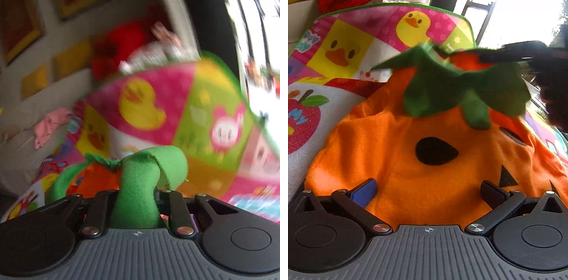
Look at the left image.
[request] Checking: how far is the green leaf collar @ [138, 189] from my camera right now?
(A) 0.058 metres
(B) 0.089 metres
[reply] B
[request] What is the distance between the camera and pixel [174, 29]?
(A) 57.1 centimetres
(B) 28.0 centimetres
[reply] A
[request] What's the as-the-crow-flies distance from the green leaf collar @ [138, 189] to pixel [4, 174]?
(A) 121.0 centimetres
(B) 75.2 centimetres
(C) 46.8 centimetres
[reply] A
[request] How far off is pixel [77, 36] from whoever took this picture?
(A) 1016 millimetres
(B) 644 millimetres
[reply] A
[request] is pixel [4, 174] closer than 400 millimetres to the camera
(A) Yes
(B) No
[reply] B
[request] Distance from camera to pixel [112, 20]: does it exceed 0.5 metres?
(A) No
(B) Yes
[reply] B
